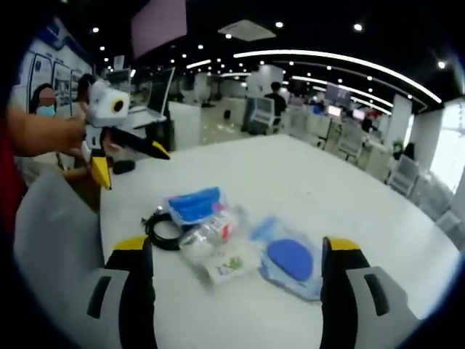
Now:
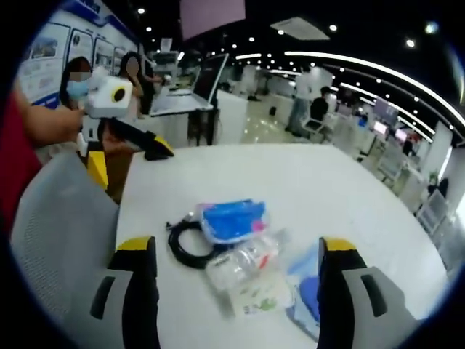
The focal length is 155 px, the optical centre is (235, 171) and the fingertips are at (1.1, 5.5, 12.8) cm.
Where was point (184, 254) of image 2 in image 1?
[160, 239]
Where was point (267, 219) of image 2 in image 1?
[224, 200]
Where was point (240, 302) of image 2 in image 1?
[212, 265]
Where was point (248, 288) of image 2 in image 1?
[215, 252]
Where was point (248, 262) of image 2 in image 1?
[212, 232]
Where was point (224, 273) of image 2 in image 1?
[195, 247]
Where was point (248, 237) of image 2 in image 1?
[210, 216]
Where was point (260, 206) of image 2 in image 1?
[216, 190]
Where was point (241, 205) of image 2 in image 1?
[200, 192]
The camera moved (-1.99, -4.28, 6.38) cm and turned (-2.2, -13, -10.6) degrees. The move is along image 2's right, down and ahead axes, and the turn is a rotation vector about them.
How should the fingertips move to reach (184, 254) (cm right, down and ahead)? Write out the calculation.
In image 1: (160, 239)
Lens distortion: too large to triangulate
Depth ~ 22.9 cm
Right of the camera ~ -8.8 cm
Down from the camera ~ 14.3 cm
From the fingertips = (right, down, depth) - fingertips = (-8.8, 14.3, 22.9) - (1.1, 5.5, 12.8) = (-9.9, 8.8, 10.1) cm
Is that point where the fingertips would close? no
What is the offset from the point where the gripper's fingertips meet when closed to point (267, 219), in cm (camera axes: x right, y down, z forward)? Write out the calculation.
In image 1: (224, 200)
Lens distortion: too large to triangulate
Depth ~ 34.3 cm
Right of the camera ~ 7.4 cm
Down from the camera ~ 11.2 cm
From the fingertips = (right, down, depth) - fingertips = (7.4, 11.2, 34.3) - (1.1, 5.5, 12.8) = (6.3, 5.7, 21.5) cm
Is that point where the fingertips would close? no
